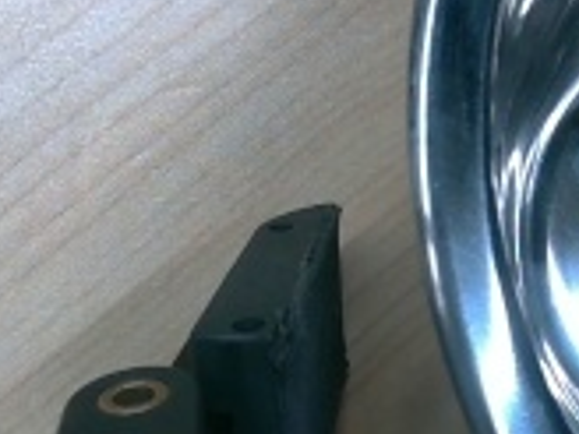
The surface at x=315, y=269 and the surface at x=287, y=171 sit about 3.0 cm from each other.
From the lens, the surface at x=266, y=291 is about 8.0 cm away.
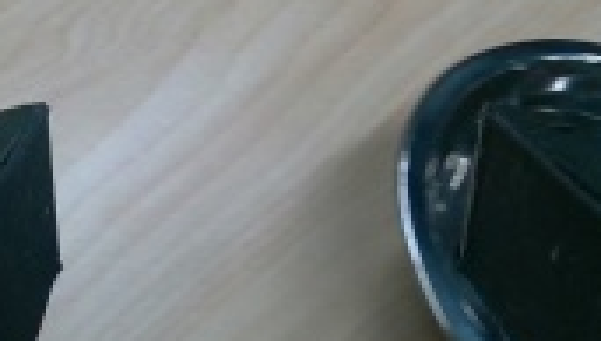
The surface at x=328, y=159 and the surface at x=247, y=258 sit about 4.8 cm from each other.
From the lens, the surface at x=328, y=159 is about 24.9 cm away.
